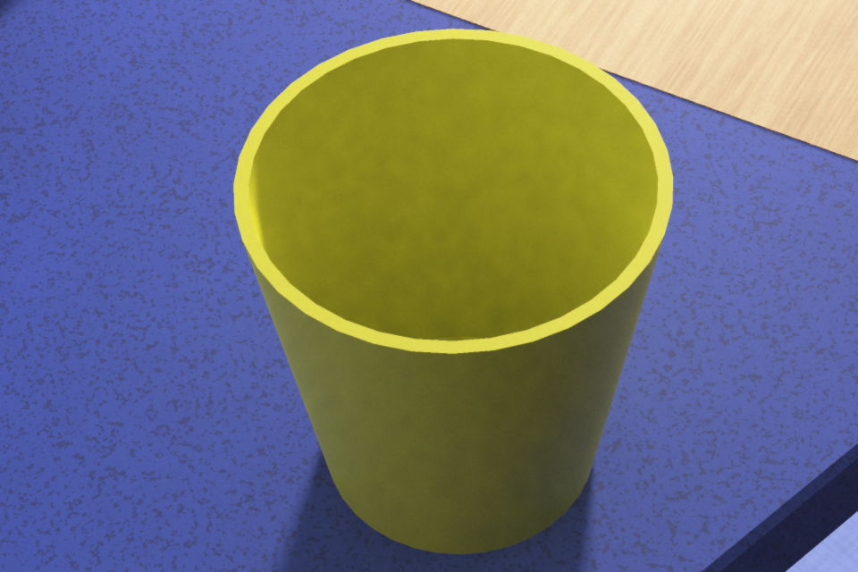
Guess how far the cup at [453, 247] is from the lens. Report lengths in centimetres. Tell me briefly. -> The cup at [453, 247] is at a depth of 52.2 cm.
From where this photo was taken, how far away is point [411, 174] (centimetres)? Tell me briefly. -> Measured from the camera, point [411, 174] is 50.7 cm away.
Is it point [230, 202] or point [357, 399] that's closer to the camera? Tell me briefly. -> Depth-wise, of point [230, 202] and point [357, 399], the nearer is point [357, 399].
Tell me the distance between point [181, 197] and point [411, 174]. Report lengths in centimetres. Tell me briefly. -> A string stretched from point [181, 197] to point [411, 174] would measure 9.1 cm.
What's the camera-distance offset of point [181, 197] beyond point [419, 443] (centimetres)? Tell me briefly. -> The camera's distance to point [181, 197] is greater than its distance to point [419, 443] by 11.4 cm.
